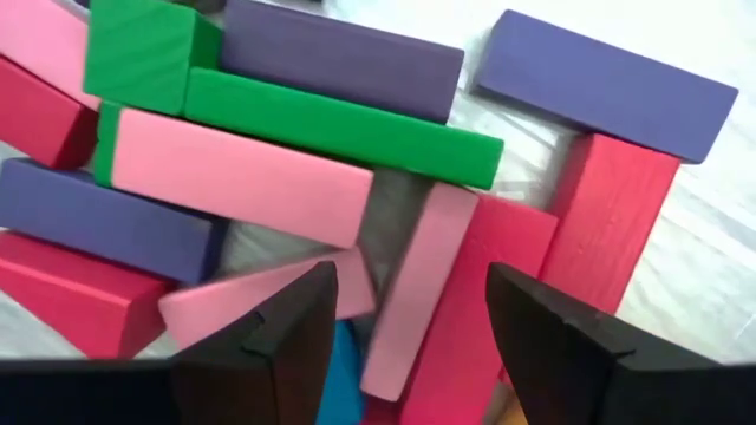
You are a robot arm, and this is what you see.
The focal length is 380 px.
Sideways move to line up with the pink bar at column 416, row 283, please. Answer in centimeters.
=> Estimate: 0.2 cm right.
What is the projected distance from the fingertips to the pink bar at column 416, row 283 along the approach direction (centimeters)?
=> 1.1 cm or so.
